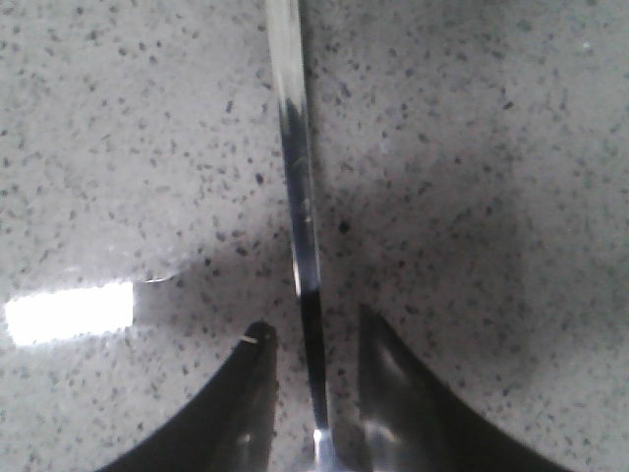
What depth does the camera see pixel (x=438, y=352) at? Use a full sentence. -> The distance from the camera to pixel (x=438, y=352) comes out to 14.2 cm.
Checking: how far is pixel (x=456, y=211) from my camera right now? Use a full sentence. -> The range from the camera to pixel (x=456, y=211) is 13.7 cm.
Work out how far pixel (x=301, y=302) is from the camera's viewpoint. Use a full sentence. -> The photo places pixel (x=301, y=302) at a depth of 13.8 cm.
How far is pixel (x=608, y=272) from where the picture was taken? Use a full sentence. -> Looking through the camera, pixel (x=608, y=272) is about 14.1 cm away.
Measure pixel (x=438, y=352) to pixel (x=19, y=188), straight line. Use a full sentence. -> Pixel (x=438, y=352) and pixel (x=19, y=188) are 12.6 cm apart.
